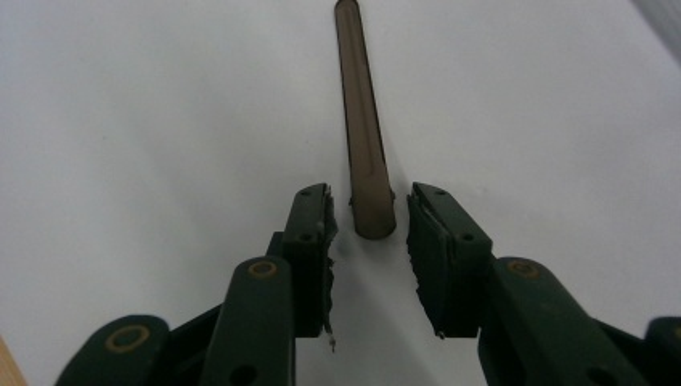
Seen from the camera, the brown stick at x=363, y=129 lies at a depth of 0.116 m.
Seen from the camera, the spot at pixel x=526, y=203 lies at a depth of 0.114 m.
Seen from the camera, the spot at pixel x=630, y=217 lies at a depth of 0.111 m.
